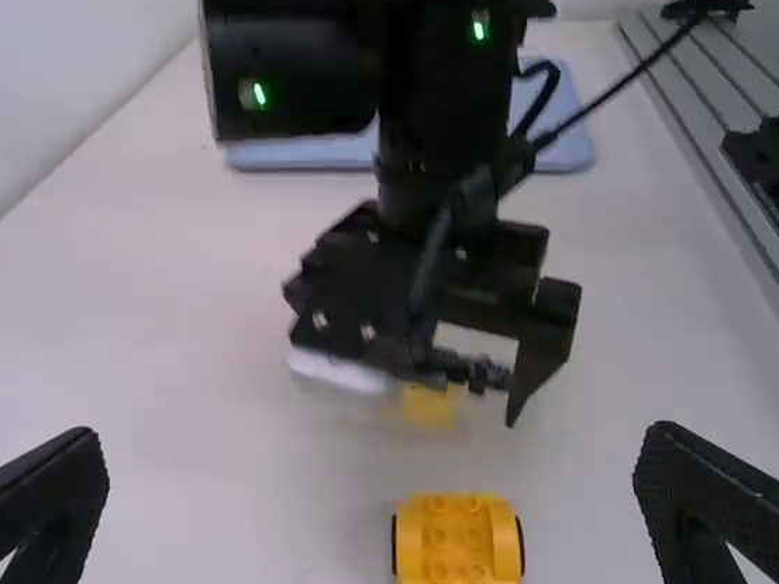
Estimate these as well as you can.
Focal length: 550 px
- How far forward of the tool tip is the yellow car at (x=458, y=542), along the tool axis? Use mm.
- approximately 98 millimetres
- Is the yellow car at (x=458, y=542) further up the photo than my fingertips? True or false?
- false
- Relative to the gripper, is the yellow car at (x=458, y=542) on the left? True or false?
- false
